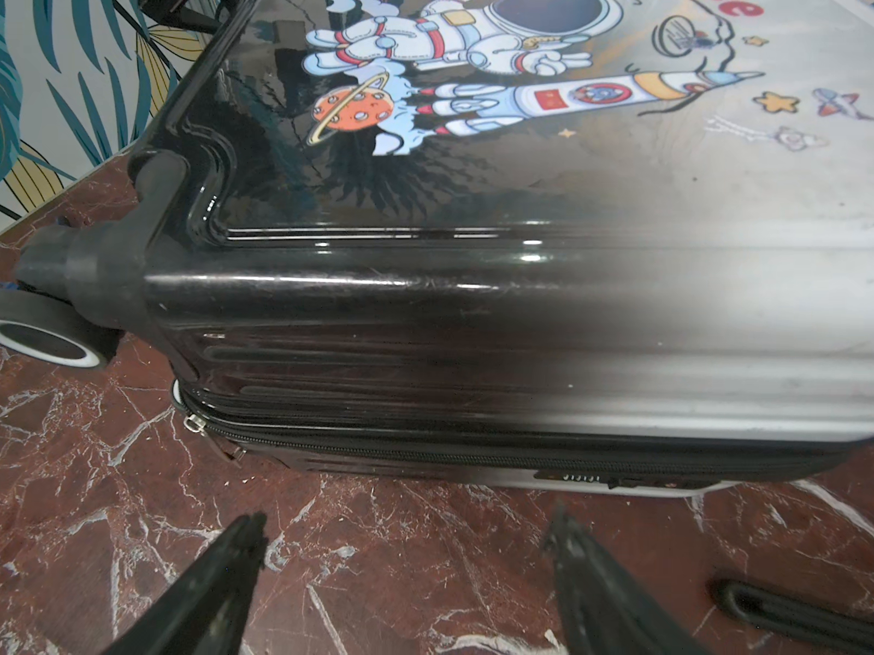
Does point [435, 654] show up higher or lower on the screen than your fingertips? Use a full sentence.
Point [435, 654] is lower in the picture.
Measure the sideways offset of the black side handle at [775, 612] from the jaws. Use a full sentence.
To line the gripper up with the black side handle at [775, 612], it needs to move 24.3 centimeters right.
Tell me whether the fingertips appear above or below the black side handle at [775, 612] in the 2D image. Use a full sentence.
The fingertips appear above the black side handle at [775, 612] in the 2D image.
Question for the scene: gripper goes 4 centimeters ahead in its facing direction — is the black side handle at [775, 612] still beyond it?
Yep
